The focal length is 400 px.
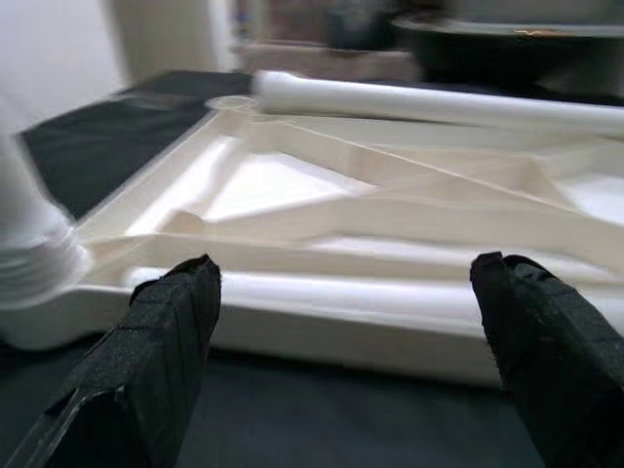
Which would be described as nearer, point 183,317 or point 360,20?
point 183,317

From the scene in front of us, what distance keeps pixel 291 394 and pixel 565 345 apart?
0.457 feet

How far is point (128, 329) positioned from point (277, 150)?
0.332 m

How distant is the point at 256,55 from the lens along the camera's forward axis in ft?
3.305

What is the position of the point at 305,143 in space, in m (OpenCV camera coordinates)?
(-0.008, -0.076, 0.363)

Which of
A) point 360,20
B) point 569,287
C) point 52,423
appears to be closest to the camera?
point 52,423

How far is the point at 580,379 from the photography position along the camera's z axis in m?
0.063

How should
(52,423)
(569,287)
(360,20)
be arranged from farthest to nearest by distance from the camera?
(360,20) → (569,287) → (52,423)

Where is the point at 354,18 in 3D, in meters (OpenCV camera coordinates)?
(0.097, -0.502, 0.943)

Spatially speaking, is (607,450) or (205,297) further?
(205,297)

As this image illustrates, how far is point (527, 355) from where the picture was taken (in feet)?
0.249

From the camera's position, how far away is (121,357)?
0.063m

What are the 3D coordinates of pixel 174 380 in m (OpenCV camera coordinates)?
(-0.026, 0.029, 0.072)

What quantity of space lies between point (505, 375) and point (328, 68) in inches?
39.28

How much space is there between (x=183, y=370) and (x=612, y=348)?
76mm

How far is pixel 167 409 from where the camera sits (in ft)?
0.227

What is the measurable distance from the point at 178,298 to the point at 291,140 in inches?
12.18

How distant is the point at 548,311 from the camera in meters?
0.072

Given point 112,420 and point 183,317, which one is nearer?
point 112,420

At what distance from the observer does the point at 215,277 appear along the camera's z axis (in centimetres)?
10.1

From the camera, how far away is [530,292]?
0.078 meters

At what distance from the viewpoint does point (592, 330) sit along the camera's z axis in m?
0.067

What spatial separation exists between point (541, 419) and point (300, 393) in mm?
126
